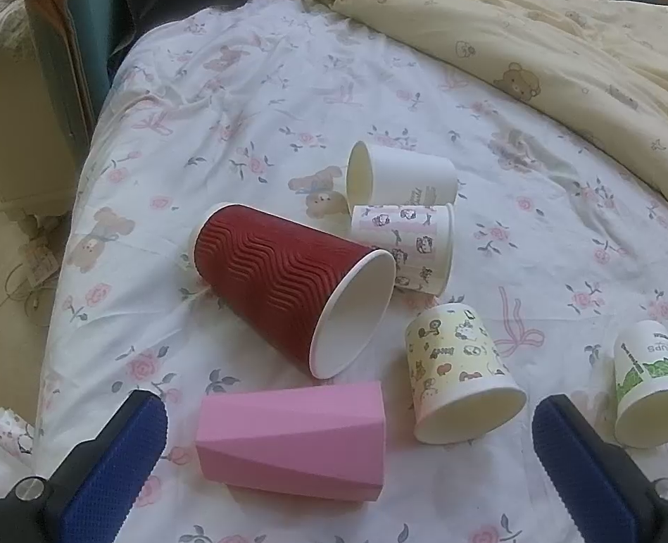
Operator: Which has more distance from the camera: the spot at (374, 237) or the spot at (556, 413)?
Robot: the spot at (374, 237)
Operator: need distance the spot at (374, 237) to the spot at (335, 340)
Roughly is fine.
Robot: approximately 0.07 meters
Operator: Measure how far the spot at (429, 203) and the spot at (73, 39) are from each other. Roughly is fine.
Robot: approximately 0.43 meters
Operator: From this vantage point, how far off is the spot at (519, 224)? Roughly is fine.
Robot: approximately 0.39 meters
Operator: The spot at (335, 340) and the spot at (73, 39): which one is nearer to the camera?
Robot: the spot at (335, 340)
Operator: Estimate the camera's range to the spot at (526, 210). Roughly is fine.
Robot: approximately 0.41 meters
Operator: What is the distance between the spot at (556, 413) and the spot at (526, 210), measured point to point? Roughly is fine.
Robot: approximately 0.35 meters
